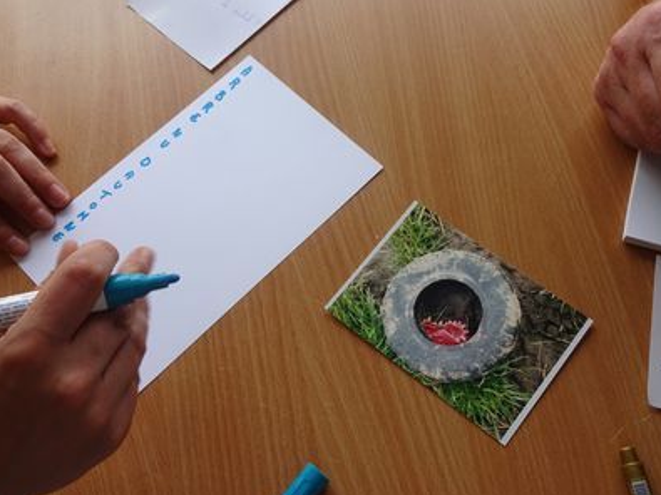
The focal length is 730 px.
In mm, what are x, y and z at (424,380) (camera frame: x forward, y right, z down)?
(619, 80, 114)

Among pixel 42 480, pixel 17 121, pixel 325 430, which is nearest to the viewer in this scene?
pixel 42 480

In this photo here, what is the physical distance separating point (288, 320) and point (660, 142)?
15.2 inches

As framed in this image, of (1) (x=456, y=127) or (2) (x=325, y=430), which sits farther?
(1) (x=456, y=127)

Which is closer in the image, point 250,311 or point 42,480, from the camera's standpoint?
point 42,480

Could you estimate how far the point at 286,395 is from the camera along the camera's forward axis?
2.04 feet

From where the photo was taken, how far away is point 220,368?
635 mm

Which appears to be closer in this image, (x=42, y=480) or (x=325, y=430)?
(x=42, y=480)

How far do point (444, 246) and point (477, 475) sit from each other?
20cm

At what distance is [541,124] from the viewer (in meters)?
0.72

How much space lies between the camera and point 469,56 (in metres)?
0.76

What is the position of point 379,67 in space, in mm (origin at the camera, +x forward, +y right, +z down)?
(759, 51, -186)

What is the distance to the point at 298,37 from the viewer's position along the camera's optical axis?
78 centimetres

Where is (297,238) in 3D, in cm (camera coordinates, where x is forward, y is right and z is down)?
(68, -3, -1)

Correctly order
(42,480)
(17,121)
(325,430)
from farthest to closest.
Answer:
(17,121), (325,430), (42,480)

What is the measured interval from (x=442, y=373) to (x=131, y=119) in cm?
40

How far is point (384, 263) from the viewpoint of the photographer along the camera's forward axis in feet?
2.18

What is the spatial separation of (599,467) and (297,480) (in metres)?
0.25

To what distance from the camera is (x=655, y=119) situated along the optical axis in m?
0.68

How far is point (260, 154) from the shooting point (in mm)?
722

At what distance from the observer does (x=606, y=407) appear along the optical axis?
606 mm

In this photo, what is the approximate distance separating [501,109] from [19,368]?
1.65ft

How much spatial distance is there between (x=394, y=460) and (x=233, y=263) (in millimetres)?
228
